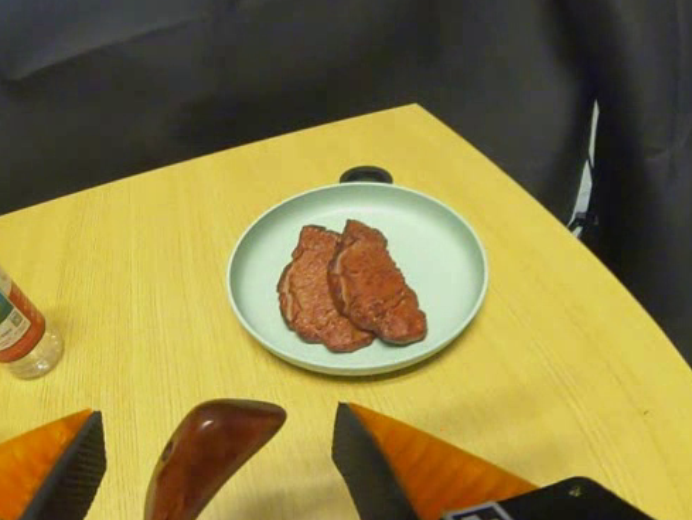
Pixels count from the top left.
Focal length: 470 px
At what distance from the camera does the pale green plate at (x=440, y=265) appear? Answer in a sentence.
The distance between the lens and the pale green plate at (x=440, y=265) is 36.3cm.
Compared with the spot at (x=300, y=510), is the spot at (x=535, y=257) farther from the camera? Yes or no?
Yes
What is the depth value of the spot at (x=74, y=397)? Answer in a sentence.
The range from the camera to the spot at (x=74, y=397) is 29.4cm.
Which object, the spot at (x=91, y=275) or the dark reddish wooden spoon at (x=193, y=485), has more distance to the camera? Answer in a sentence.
When the spot at (x=91, y=275) and the dark reddish wooden spoon at (x=193, y=485) are compared by camera distance, the farther is the spot at (x=91, y=275).
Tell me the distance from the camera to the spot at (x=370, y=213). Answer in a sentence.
Seen from the camera, the spot at (x=370, y=213) lies at a depth of 40.5cm.
